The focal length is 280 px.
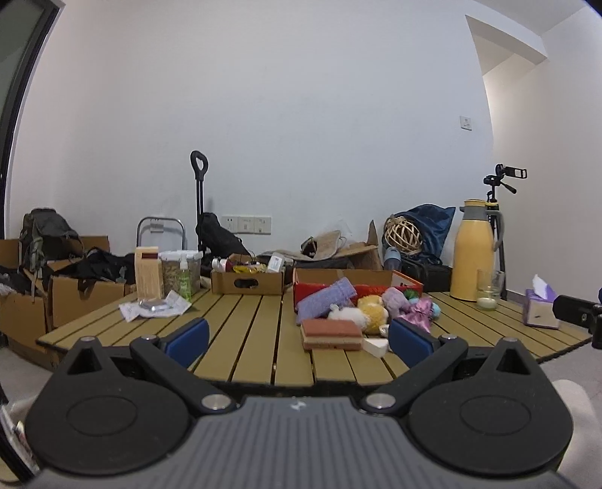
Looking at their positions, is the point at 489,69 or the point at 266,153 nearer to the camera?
the point at 266,153

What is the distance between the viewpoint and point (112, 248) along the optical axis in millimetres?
1395

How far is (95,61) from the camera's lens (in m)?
1.24

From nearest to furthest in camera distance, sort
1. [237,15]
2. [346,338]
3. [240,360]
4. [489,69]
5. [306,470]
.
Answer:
[306,470]
[240,360]
[346,338]
[237,15]
[489,69]

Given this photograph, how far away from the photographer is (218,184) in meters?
1.40

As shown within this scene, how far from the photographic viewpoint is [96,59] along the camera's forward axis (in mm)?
1237

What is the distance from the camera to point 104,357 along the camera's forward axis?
6.8 cm

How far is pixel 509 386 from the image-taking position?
53mm

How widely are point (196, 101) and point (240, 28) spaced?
0.57 metres

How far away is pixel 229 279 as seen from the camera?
821mm

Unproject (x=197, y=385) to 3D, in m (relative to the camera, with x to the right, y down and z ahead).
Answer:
(-0.027, 0.036, 0.066)

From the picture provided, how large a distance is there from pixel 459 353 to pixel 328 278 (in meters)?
0.82

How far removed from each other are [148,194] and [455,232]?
1.76m

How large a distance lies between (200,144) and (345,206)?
849 millimetres

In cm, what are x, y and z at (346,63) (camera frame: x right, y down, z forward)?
(26.9, -108.7, 135.0)

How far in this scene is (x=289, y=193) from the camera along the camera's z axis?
1416 millimetres

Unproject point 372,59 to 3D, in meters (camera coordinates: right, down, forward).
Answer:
(0.433, -1.138, 1.351)

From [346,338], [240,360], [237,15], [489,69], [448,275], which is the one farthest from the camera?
[489,69]

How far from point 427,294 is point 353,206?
70.2cm

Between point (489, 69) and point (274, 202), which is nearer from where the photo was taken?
point (274, 202)

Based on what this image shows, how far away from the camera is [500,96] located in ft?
7.16

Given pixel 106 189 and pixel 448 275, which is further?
pixel 106 189

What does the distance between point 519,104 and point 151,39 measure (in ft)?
10.83
